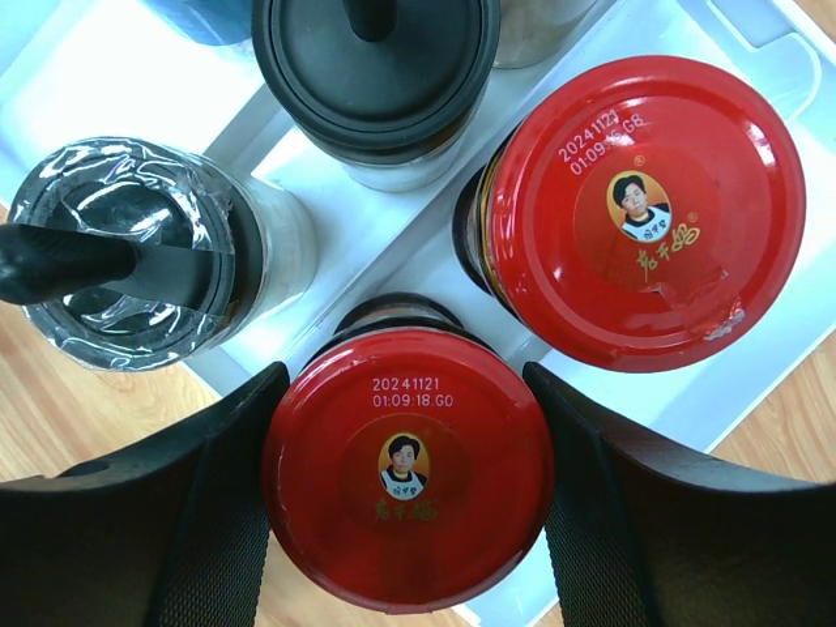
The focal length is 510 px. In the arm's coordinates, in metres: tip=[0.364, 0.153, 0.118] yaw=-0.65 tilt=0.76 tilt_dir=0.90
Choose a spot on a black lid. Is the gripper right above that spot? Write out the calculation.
Black lid: at (384, 98)
Spot straight below the gripper: (408, 380)
Gap right in the image ≈ -0.006 m
Gap up in the image ≈ 0.074 m
Image right, in the arm's axes = (cos(yaw), sin(yaw)) = (cos(-0.65), sin(-0.65)) = (0.796, -0.605)
Image up, in the arm's axes = (-sin(yaw), cos(yaw)) = (0.605, 0.796)
Move = gap right · image right + gap up · image up = -0.006 · (0.796, -0.605) + 0.074 · (0.605, 0.796) = (0.040, 0.063) m
Goal = tip + move = (0.364, 0.153) + (0.040, 0.063) = (0.404, 0.216) m
Length of the move = √(0.040² + 0.063²) = 0.075 m
Lined up (within 0.02 m)? 0.075 ≥ 0.02, so no
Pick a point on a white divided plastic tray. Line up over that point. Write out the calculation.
White divided plastic tray: at (88, 65)
Spot straight below the gripper: (408, 380)
Gap right in the image ≈ -0.146 m
Gap up in the image ≈ 0.123 m
Image right, in the arm's axes = (cos(yaw), sin(yaw)) = (cos(-0.65), sin(-0.65)) = (0.796, -0.605)
Image up, in the arm's axes = (-sin(yaw), cos(yaw)) = (0.605, 0.796)
Move = gap right · image right + gap up · image up = -0.146 · (0.796, -0.605) + 0.123 · (0.605, 0.796) = (-0.042, 0.186) m
Goal = tip + move = (0.364, 0.153) + (-0.042, 0.186) = (0.322, 0.339) m
Length of the move = √((-0.042)² + 0.186²) = 0.191 m
Lined up before the move (within 0.02 m)? 0.191 ≥ 0.02, so no
